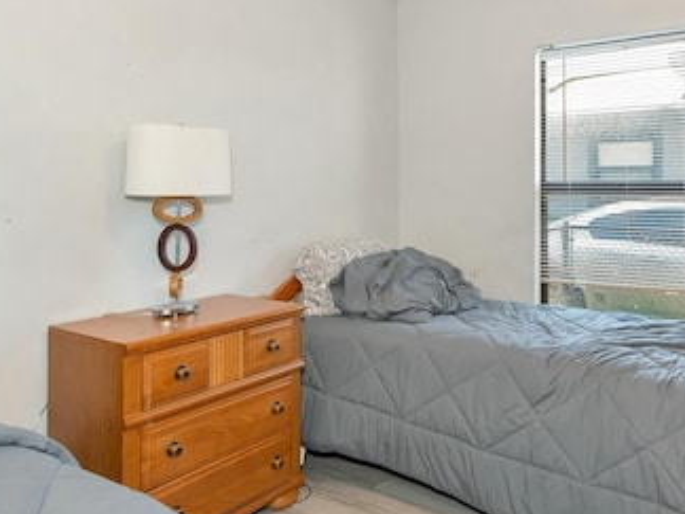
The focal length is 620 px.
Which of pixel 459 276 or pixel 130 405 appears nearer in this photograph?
pixel 130 405

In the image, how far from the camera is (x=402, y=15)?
365 centimetres

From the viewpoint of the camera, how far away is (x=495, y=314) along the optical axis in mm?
2802

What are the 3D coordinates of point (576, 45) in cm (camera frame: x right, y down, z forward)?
(119, -107, 301)

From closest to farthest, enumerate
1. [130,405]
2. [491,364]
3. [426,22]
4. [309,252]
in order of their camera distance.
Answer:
1. [130,405]
2. [491,364]
3. [309,252]
4. [426,22]

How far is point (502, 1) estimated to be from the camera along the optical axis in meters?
3.22

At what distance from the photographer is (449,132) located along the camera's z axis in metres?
3.51

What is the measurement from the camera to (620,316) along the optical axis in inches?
108

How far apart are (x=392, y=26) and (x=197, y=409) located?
2.55 m

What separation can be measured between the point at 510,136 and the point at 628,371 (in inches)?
64.9

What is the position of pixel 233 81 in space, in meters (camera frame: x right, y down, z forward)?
(-0.47, -0.77, 2.72)

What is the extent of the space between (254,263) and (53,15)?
50.7 inches

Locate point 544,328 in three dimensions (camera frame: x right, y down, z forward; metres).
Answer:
(0.82, 0.28, 2.50)

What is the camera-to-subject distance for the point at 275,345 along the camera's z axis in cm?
236

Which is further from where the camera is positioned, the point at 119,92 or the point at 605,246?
the point at 605,246

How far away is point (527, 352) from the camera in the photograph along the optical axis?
7.16 feet

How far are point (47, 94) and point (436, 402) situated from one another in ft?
5.69

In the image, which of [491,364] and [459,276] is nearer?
[491,364]

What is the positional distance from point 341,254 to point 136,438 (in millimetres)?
1371

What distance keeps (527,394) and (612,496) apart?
0.39 m

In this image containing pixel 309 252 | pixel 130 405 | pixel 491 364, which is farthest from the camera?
pixel 309 252

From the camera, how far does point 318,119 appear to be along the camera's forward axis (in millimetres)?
3175

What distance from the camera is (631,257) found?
2985 mm
